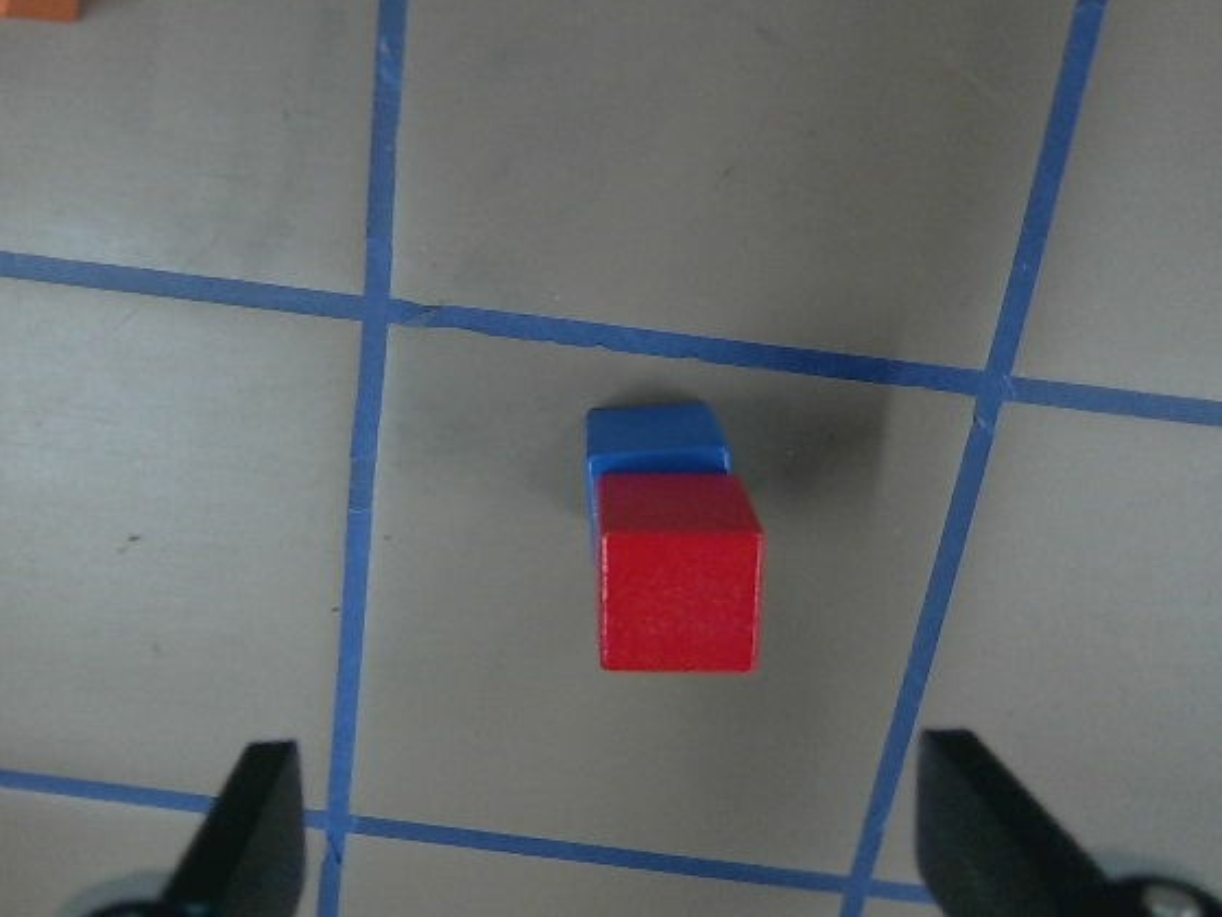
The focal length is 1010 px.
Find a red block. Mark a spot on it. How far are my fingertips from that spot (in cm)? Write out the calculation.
Where the fingertips would meet: at (602, 758), depth ≈ 16.0 cm
Red block: at (681, 551), depth ≈ 30.4 cm
Ahead = object depth − fingertip depth = 30.4 − 16.0 = 14.4 cm
Right of the fingertips ≈ 3.4 cm
Down from the fingertips ≈ -1.0 cm
Total distance = √(ahead² + right² + down²) = √(14.4² + 3.4² + (-1.0)²) = 14.8 cm
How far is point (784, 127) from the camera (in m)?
0.359
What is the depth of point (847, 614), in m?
0.415
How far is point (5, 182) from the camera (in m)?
0.375
